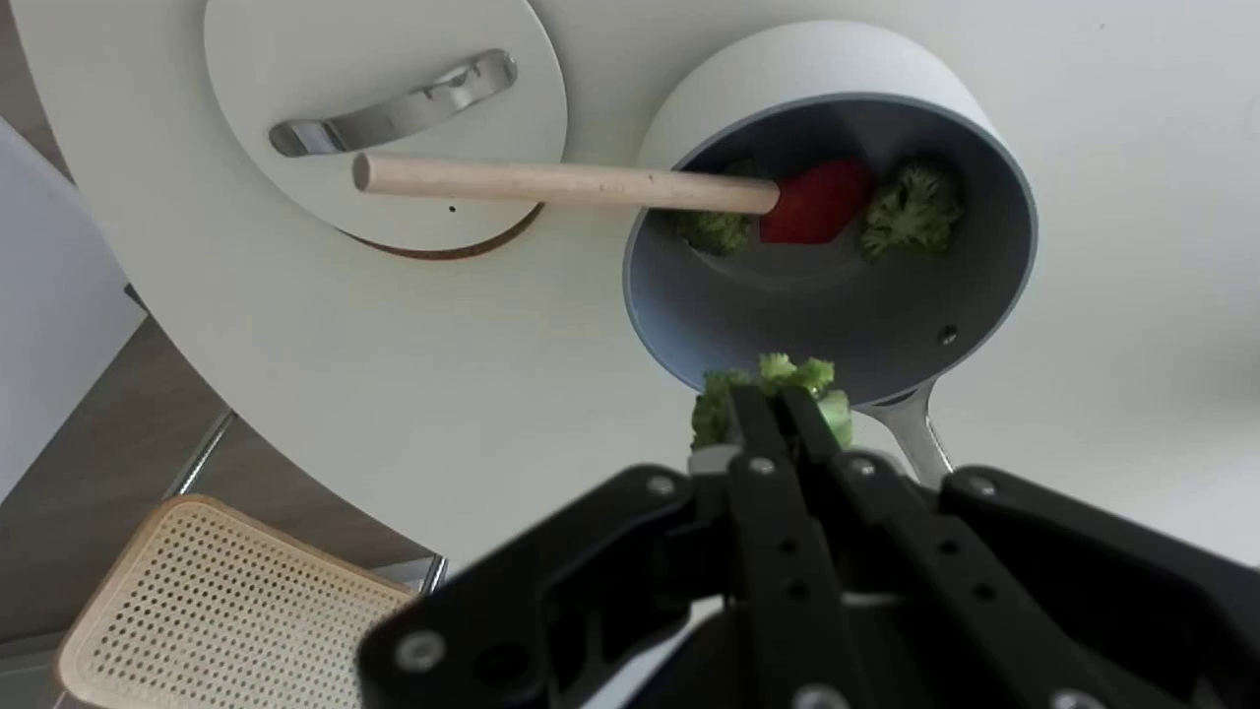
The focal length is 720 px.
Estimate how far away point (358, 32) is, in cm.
39.5
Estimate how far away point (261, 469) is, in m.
2.066
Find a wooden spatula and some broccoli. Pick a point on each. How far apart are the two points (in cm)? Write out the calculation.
Wooden spatula: at (807, 205), depth ≈ 39.2 cm
Broccoli: at (916, 210), depth ≈ 42.8 cm
Offset across the image ≈ 7.4 cm
Depth offset = 42.8 - 39.2 = 3.6 cm
Total distance = √(offset across the image² + depth offset²) = √(7.4² + 3.6²) = 8.2 cm
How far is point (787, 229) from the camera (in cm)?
40.4
